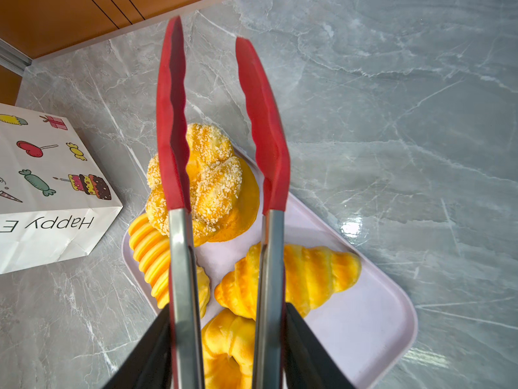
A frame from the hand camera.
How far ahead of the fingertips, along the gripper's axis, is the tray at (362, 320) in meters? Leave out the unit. 0.076
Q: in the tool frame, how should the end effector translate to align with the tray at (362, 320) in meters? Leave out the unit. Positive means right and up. 0.129, -0.114
